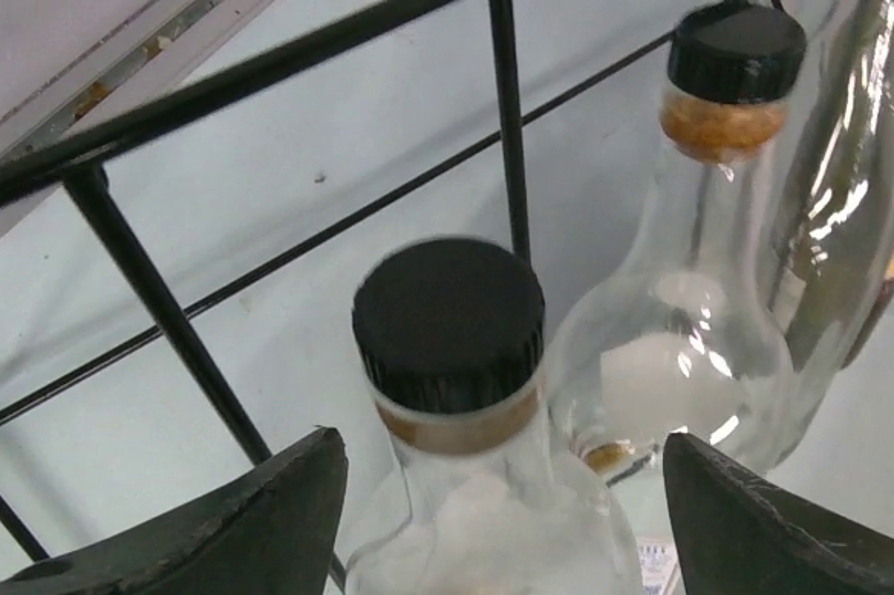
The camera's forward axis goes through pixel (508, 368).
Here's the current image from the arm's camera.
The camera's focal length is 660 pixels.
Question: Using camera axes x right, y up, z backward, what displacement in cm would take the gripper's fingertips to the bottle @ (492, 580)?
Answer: (-0.2, -3.7, -2.0)

